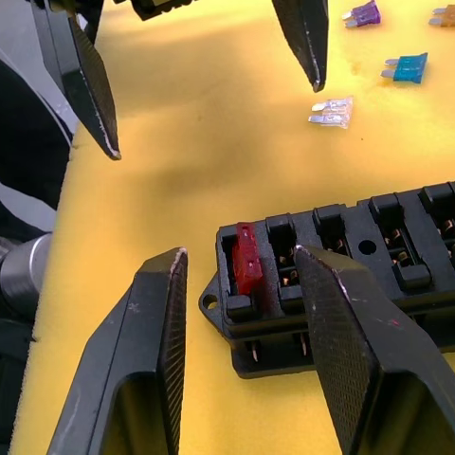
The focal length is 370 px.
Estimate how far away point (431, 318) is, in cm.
10.8
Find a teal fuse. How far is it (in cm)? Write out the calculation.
Pixel: (409, 70)
Edges: (387, 64), (423, 68)
Apparent size = sqrt((423 - 387)^2 + (68 - 64)^2) = 36 px
Physical size: about 1.8 cm
Distance from the camera = focal length * physical size / apparent size = 370 * 1.8 / 36 = 18.5 cm
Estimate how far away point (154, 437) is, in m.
0.062
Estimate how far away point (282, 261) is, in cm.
12.2
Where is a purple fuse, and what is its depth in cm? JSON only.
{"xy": [362, 18], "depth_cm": 21.1}
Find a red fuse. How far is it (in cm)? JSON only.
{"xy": [245, 256], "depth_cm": 11.0}
